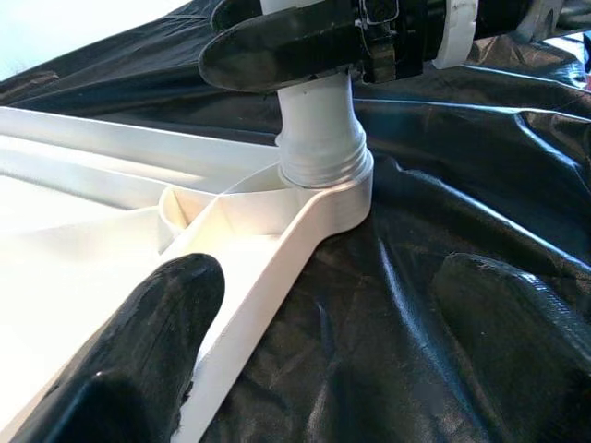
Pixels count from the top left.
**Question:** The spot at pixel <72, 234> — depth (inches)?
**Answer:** About 8.4 in

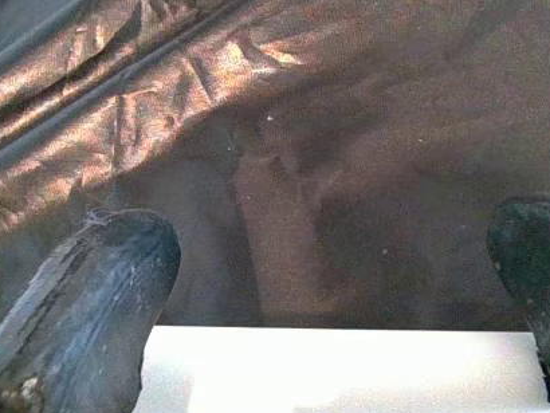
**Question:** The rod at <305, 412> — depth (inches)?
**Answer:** About 3.9 in

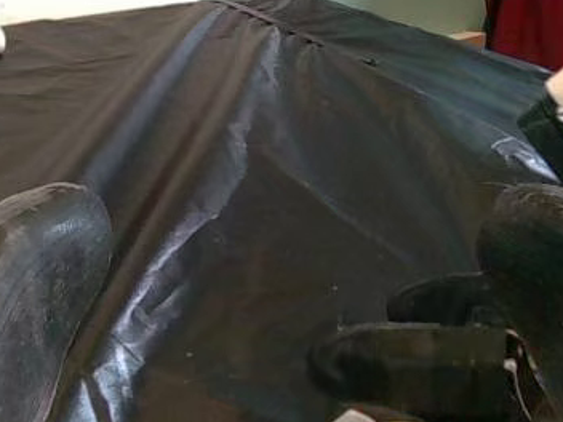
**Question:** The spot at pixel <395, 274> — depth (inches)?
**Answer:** About 13.2 in

